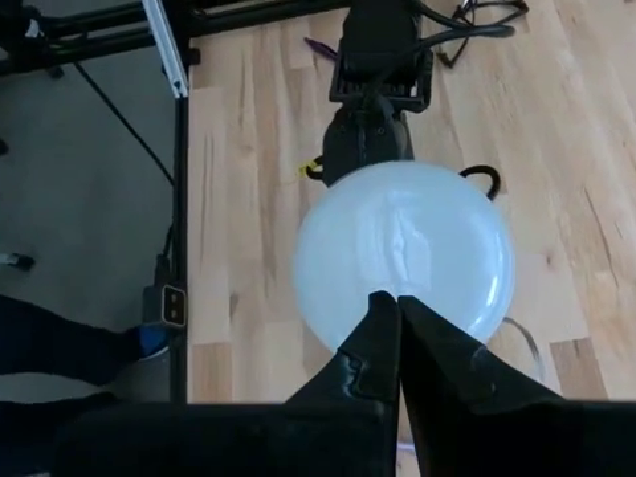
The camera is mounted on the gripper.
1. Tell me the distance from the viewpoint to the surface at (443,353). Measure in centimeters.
7 centimeters
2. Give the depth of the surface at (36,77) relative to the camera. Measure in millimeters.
1750 millimeters
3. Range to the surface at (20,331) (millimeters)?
878 millimeters
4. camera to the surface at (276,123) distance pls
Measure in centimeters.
59 centimeters
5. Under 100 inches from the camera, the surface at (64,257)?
yep
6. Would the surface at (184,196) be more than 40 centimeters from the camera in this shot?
yep
